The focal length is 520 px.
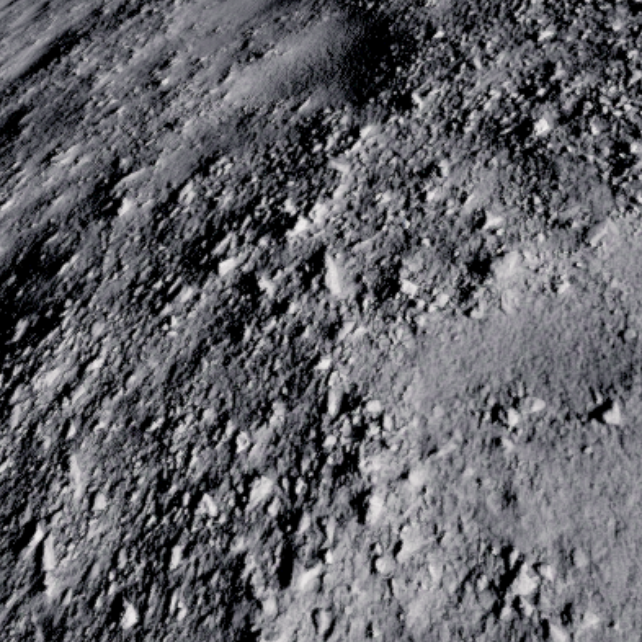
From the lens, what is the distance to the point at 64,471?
62.8 inches

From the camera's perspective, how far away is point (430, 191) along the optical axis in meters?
1.73

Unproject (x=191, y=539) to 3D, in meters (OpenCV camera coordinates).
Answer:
(-0.31, 0.52, 1.31)

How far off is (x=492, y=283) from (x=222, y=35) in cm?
298

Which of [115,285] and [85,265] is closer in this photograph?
[115,285]

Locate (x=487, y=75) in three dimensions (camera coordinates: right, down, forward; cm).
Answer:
(67, -99, 202)

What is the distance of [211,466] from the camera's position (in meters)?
1.41

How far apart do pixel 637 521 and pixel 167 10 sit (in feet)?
16.4

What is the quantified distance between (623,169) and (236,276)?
4.15ft

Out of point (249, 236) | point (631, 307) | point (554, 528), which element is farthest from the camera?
point (249, 236)

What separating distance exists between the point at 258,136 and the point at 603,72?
4.70 feet

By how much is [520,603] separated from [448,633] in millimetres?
142

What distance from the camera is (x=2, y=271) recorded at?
2.51 meters

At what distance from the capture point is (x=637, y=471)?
3.40 ft

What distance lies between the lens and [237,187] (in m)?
2.20

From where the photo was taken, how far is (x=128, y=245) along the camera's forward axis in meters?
2.23

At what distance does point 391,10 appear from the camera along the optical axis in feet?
8.89

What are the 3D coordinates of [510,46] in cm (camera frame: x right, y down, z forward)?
(79, -114, 208)

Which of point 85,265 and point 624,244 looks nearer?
point 624,244

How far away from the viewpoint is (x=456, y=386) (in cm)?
128

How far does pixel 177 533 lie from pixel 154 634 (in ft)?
0.68

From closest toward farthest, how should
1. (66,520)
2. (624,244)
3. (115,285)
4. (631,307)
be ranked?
(631,307), (624,244), (66,520), (115,285)

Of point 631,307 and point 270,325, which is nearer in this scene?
point 631,307
